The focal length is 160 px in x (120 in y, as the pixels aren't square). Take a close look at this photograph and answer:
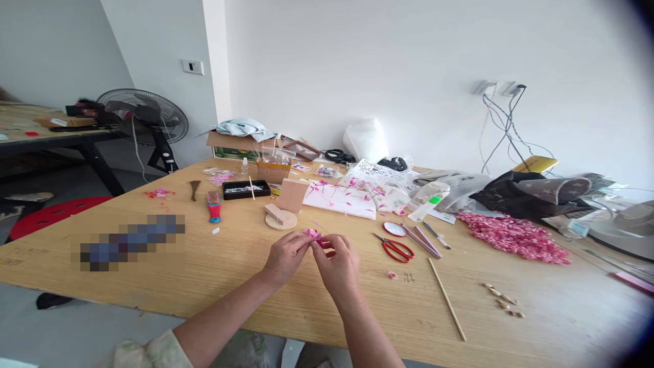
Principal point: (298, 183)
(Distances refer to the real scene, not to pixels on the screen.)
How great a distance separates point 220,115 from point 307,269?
1.263 metres

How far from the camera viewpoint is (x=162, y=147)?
1014mm

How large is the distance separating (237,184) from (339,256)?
1.650 ft

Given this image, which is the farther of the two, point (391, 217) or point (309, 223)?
point (391, 217)

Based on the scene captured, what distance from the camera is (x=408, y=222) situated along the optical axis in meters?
0.577

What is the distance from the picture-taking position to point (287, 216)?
466 millimetres

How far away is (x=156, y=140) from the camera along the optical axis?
965mm

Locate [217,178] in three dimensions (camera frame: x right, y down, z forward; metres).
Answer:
(-0.338, -0.028, 0.664)

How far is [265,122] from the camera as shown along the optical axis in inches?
50.58

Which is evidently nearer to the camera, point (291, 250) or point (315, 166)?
point (291, 250)

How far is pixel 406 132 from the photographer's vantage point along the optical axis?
1117 millimetres

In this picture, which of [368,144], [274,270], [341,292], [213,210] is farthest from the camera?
[368,144]

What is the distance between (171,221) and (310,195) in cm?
43.7

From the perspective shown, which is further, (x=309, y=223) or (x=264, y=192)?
(x=264, y=192)

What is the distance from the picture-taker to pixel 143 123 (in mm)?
882

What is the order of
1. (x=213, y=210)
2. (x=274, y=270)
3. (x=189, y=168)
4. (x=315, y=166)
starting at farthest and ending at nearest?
(x=315, y=166) → (x=189, y=168) → (x=213, y=210) → (x=274, y=270)

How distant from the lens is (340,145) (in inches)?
48.51

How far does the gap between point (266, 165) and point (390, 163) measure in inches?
34.64

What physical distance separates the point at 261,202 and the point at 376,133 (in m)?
1.034

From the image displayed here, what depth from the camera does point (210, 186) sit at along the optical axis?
60.3cm

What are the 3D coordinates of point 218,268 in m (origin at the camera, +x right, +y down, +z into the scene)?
(-0.168, 0.237, 0.337)

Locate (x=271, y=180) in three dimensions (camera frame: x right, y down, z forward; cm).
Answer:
(-11.5, -1.8, 68.6)

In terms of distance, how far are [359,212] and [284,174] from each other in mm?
341
